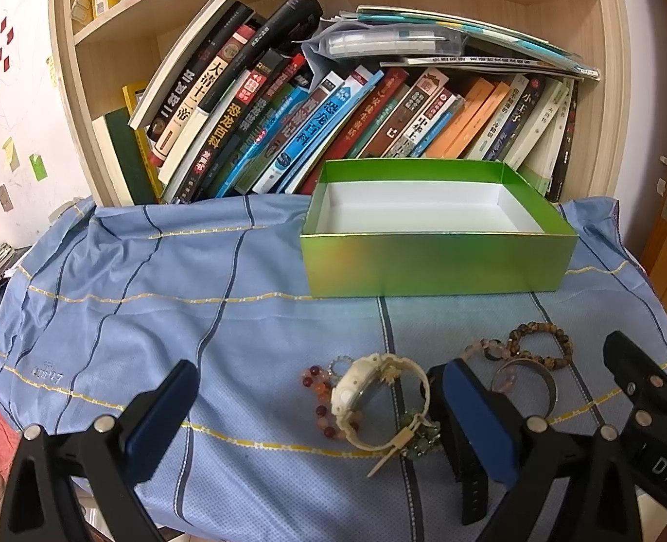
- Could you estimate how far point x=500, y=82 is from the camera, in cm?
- 31.7 cm
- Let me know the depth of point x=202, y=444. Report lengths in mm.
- 173 mm
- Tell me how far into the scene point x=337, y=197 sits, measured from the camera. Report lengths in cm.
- 43.7 cm
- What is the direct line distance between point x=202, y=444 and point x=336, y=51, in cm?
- 41.9 cm
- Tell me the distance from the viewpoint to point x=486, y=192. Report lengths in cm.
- 40.7 cm
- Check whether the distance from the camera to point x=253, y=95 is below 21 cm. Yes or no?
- No
